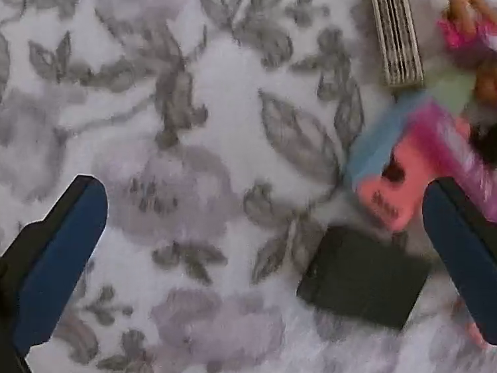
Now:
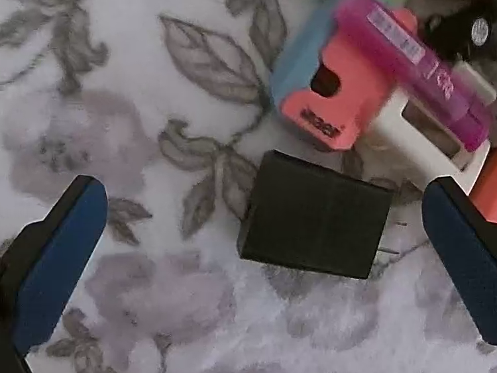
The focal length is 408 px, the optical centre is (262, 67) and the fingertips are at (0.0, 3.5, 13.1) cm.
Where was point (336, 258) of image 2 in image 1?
[373, 311]
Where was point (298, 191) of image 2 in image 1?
[350, 252]
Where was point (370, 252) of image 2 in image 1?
[404, 312]
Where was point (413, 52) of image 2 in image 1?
[465, 156]
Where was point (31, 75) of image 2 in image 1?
[130, 121]
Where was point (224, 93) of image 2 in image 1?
[305, 167]
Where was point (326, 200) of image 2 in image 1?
[372, 263]
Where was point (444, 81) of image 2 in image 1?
[485, 182]
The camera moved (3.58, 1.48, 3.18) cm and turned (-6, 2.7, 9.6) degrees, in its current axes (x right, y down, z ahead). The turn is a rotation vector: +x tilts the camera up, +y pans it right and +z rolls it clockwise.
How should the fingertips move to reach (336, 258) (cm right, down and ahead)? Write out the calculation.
Match in image 1: (373, 311)
Lens distortion: too large to triangulate
Depth: about 13.7 cm
Right of the camera: about 2.8 cm
Down from the camera: about 7.0 cm
From the fingertips = (right, down, depth) - fingertips = (2.8, 7.0, 13.7) - (0.0, 3.5, 13.1) = (2.8, 3.5, 0.6) cm
Between the fingers? no
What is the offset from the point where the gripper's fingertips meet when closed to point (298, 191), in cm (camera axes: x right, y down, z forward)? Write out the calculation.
Match in image 1: (350, 252)
Lens distortion: too large to triangulate
Depth: about 14.0 cm
Right of the camera: about 1.3 cm
Down from the camera: about 4.4 cm
From the fingertips = (right, down, depth) - fingertips = (1.3, 4.4, 14.0) - (0.0, 3.5, 13.1) = (1.3, 0.9, 0.9) cm
Between the fingers? maybe
